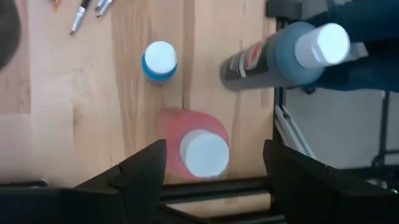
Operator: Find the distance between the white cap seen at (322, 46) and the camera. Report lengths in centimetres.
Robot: Somewhere near 13.5 centimetres.
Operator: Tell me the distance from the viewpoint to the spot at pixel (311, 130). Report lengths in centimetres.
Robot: 96.9 centimetres, roughly.
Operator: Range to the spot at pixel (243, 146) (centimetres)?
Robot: The depth is 30.2 centimetres.
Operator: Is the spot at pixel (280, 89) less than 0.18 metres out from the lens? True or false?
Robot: False.
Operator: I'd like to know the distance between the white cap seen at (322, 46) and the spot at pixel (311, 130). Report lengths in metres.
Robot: Around 0.957 metres.
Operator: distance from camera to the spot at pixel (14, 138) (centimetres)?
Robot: 22.8 centimetres from the camera.
